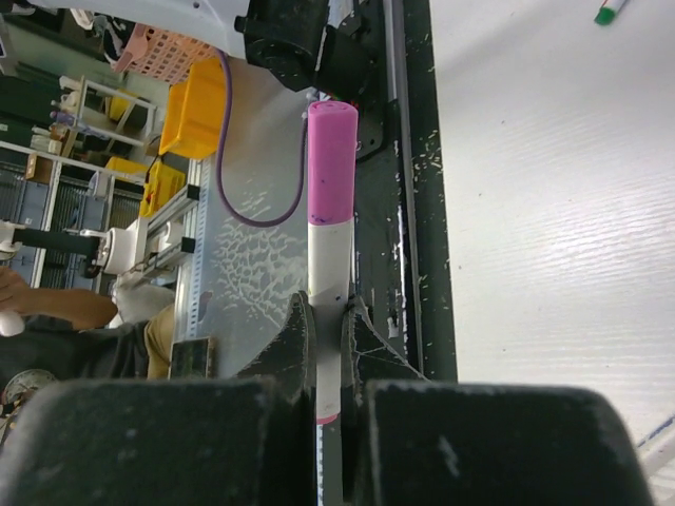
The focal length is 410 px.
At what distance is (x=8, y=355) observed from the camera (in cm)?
88.2

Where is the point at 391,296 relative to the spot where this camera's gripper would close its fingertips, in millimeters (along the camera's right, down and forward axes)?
(52, 22, 228)

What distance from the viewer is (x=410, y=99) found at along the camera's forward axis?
419 millimetres

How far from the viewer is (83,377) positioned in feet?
3.133

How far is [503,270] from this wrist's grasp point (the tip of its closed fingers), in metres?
0.194

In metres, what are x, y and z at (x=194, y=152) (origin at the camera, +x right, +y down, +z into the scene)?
(-0.273, -0.195, 0.784)

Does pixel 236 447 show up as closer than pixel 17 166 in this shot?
Yes

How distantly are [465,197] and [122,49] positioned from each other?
29.69 inches

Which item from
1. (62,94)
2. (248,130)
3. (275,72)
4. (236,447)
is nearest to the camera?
(236,447)

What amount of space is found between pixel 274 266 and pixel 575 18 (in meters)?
0.400

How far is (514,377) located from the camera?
279 millimetres

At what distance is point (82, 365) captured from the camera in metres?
0.963

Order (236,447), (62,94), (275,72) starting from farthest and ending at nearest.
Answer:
(62,94) > (275,72) > (236,447)

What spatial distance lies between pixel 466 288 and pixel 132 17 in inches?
14.49

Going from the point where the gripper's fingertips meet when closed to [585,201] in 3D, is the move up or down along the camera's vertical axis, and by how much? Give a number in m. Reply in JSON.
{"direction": "up", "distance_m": 0.051}

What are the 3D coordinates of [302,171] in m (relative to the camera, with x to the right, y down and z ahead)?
(-0.045, -0.106, 0.525)

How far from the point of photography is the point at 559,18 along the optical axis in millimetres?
298

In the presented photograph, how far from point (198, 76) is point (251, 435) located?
80.7cm

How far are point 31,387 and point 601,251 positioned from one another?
3.469ft

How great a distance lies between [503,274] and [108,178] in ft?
12.943

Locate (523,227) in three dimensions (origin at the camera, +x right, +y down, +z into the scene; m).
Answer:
(0.133, -0.019, 0.293)

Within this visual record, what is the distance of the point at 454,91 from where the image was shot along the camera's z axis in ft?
1.193

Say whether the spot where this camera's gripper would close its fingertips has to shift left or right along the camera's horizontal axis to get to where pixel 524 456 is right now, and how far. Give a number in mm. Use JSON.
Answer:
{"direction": "right", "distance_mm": 16}

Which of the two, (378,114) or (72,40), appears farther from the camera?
(72,40)

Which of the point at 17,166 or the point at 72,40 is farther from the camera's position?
the point at 72,40

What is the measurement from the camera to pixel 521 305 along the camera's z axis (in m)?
0.284

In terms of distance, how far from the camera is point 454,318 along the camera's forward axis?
1.109 ft
